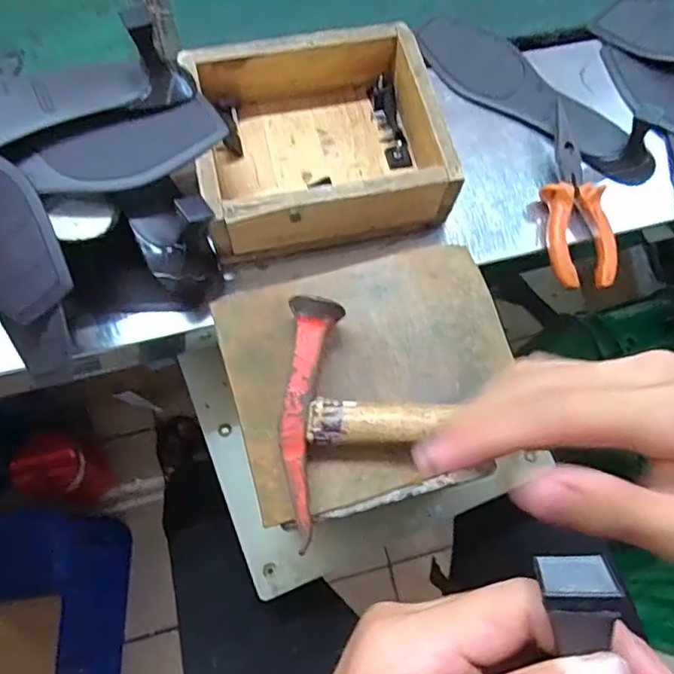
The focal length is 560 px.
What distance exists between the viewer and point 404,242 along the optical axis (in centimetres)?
44.6

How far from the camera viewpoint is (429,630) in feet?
0.520

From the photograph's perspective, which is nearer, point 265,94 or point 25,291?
point 25,291

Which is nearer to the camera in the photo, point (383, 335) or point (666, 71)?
point (383, 335)

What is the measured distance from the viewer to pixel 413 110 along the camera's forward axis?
0.426 meters

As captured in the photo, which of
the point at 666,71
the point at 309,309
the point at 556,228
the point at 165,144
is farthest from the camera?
the point at 666,71

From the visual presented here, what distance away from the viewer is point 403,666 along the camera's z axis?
0.500ft

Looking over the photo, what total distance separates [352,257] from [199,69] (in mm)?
180

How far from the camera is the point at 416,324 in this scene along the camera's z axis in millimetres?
376

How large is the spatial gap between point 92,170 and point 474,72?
0.337 metres

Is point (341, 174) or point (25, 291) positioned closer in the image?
point (25, 291)

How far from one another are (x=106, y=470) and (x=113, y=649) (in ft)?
1.004

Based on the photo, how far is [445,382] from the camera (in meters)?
0.365

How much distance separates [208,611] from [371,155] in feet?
1.490

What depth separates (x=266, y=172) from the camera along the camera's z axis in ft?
1.431

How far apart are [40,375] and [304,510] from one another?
0.673 feet

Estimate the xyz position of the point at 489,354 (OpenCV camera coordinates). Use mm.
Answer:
(102, 12, 373)

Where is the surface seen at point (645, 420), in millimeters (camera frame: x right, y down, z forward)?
(100, 27, 182)

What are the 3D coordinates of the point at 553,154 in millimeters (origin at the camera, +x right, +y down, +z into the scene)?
(180, -152, 464)

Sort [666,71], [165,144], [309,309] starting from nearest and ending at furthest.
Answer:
[309,309] → [165,144] → [666,71]

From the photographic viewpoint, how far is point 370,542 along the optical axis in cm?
47.4

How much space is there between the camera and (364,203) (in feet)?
1.267

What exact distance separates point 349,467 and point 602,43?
463 millimetres
